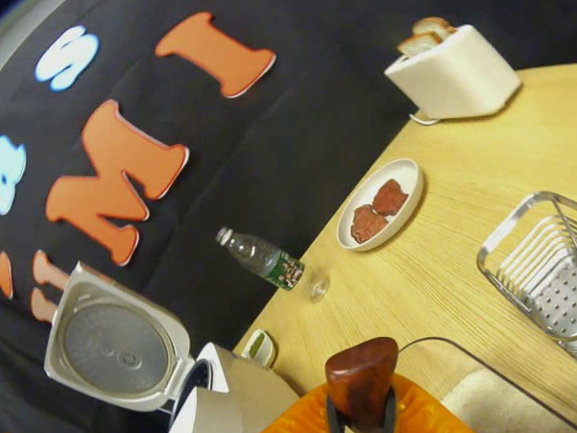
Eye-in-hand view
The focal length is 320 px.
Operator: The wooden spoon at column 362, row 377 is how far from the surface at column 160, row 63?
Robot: ~794mm
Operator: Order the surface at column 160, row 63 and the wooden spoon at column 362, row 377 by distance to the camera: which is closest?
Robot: The wooden spoon at column 362, row 377
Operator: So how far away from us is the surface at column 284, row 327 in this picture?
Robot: ~610mm
